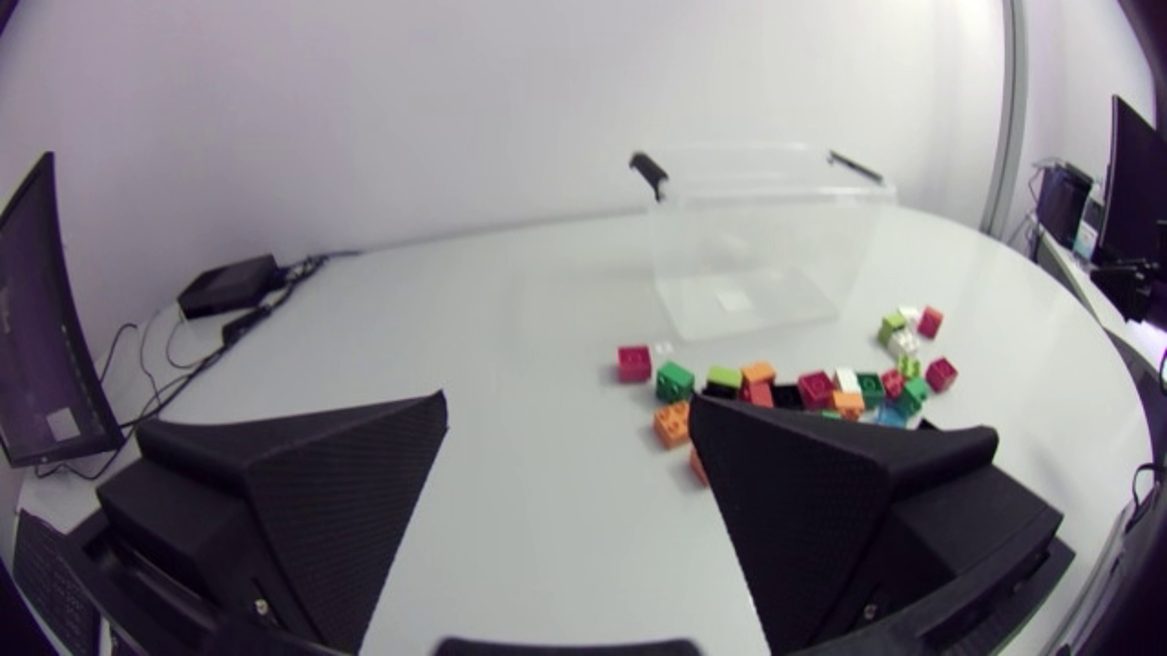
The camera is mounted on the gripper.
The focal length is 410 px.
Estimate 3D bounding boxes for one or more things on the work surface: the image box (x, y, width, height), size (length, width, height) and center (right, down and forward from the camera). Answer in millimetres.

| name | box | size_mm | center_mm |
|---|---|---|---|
| red toy block | [618, 346, 33, 37] | [27, 26, 23] | [52, 40, 411] |

